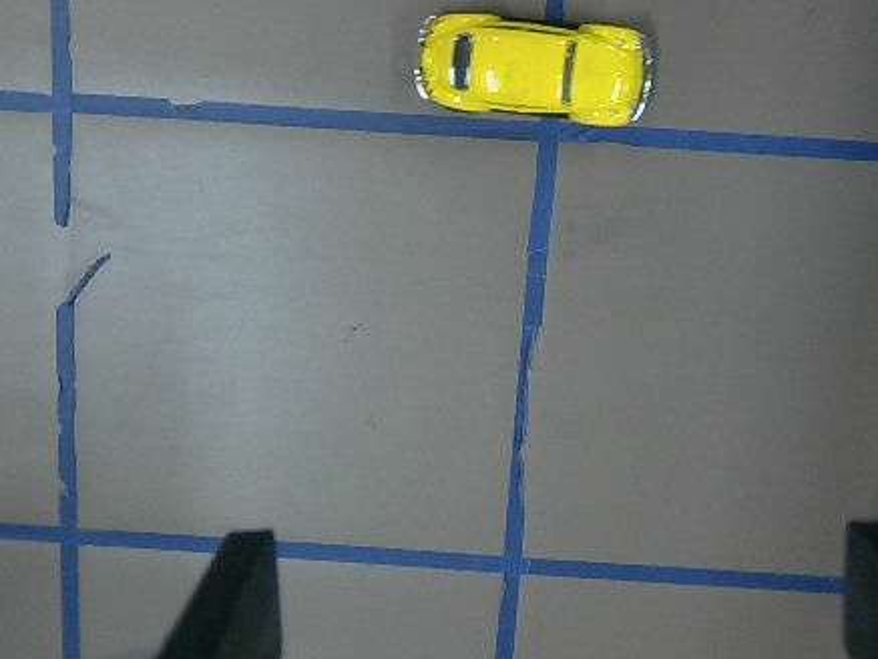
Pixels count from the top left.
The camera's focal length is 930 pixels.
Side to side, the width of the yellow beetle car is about 4.3 centimetres.
